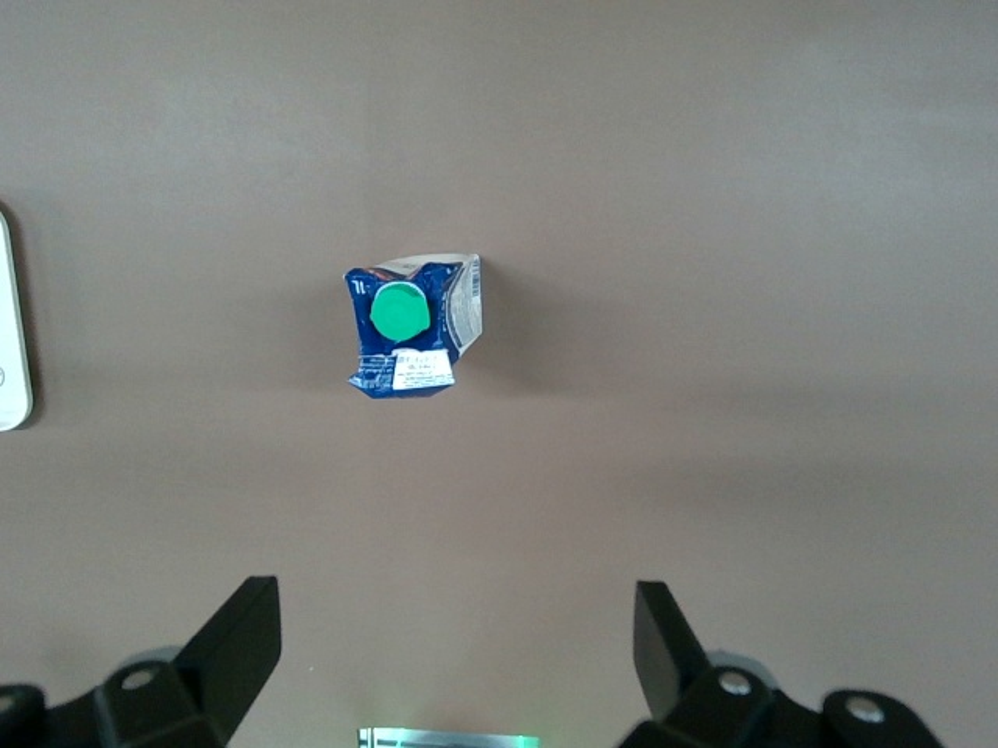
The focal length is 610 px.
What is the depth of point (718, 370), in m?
0.55
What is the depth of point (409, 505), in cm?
58.8
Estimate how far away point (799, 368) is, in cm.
54.4
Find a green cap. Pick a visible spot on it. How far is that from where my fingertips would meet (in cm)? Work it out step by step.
Where the fingertips would meet: pixel (463, 596), depth: about 16.4 cm
Green cap: pixel (399, 310), depth: about 34.1 cm
Forward = object depth - fingertip depth = 34.1 - 16.4 = 17.7 cm
Right of the fingertips: about -4.7 cm
Down from the fingertips: about -9.7 cm
Total distance = sqrt(forward^2 + right^2 + down^2) = sqrt(17.7^2 + (-4.7)^2 + (-9.7)^2) = 20.7 cm
